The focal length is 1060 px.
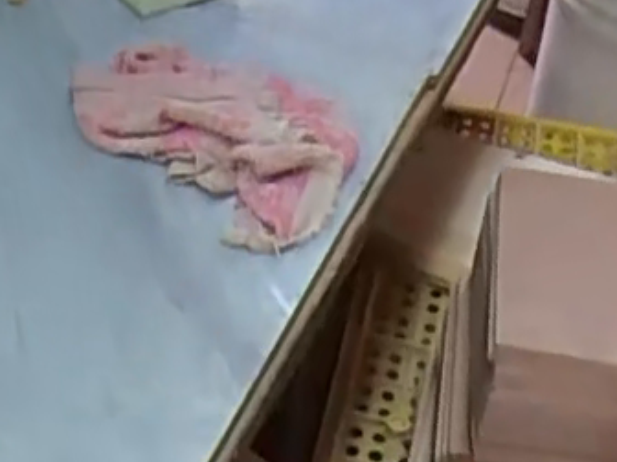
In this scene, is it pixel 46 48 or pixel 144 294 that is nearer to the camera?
pixel 144 294

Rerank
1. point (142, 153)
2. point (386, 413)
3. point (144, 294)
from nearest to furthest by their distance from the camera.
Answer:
1. point (144, 294)
2. point (142, 153)
3. point (386, 413)

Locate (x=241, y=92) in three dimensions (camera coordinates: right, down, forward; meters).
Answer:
(-0.034, -0.069, 0.545)

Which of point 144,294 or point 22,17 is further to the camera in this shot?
point 22,17

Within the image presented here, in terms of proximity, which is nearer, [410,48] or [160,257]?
[160,257]

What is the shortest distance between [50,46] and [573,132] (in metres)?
0.74

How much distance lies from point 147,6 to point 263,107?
12.9 cm

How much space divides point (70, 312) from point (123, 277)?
3.0 centimetres

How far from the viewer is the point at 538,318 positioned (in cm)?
66.3

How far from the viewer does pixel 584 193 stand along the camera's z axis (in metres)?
0.77

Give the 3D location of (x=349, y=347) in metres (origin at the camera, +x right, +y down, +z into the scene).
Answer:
(0.037, 0.105, 0.949)

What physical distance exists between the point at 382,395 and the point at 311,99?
42.0 cm

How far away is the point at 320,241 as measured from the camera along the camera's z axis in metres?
0.50

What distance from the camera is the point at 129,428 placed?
41.4 centimetres

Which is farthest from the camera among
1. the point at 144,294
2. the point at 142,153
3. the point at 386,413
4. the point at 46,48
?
the point at 386,413

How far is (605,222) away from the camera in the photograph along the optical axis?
74.6 centimetres

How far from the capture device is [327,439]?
2.889 feet

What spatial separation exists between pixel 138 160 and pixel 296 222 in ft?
0.31

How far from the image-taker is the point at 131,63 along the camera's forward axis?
563 mm

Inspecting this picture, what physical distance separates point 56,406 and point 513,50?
1537mm

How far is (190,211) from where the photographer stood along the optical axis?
515 millimetres

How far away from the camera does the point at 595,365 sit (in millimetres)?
646

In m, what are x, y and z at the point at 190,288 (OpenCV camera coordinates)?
(-0.053, 0.026, 0.472)
